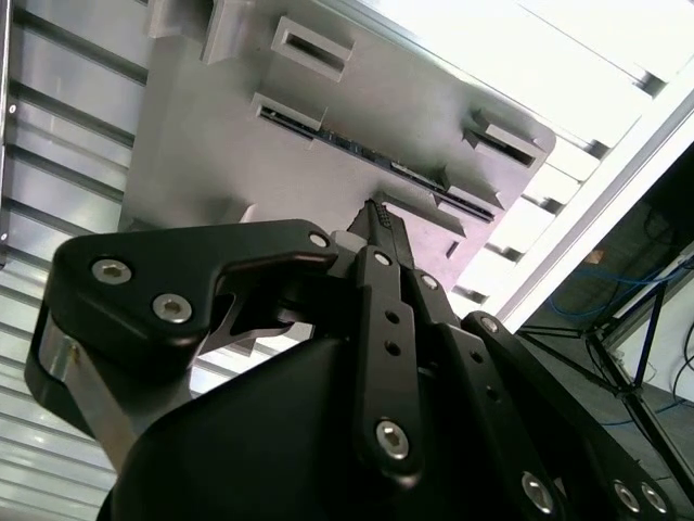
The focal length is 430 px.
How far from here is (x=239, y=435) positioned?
0.063 metres

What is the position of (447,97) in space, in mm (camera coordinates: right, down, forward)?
(54, -84, 227)

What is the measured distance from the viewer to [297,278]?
11.2cm

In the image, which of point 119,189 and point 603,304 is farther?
point 603,304

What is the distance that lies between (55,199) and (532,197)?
303 millimetres

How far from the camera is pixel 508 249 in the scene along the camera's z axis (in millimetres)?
282

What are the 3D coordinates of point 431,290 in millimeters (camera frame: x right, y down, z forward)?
(25, 10, 126)

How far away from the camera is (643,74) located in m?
0.222

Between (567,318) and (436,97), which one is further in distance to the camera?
(567,318)

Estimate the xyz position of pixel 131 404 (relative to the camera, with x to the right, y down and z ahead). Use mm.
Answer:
(-35, 24, 69)

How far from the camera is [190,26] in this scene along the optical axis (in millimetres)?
203

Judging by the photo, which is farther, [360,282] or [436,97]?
[436,97]

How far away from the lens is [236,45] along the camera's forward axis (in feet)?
0.699

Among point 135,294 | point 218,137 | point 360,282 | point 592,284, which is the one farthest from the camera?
point 592,284

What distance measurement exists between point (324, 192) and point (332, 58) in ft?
0.256

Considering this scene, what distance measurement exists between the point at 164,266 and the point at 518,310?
274mm

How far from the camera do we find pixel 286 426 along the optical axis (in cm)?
6.9

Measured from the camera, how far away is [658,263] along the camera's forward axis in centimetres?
118.0

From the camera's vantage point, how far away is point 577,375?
1482 millimetres

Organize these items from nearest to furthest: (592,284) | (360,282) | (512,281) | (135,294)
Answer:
(135,294) → (360,282) → (512,281) → (592,284)

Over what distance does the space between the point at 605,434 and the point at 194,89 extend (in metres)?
0.234

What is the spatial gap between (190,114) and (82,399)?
196 mm
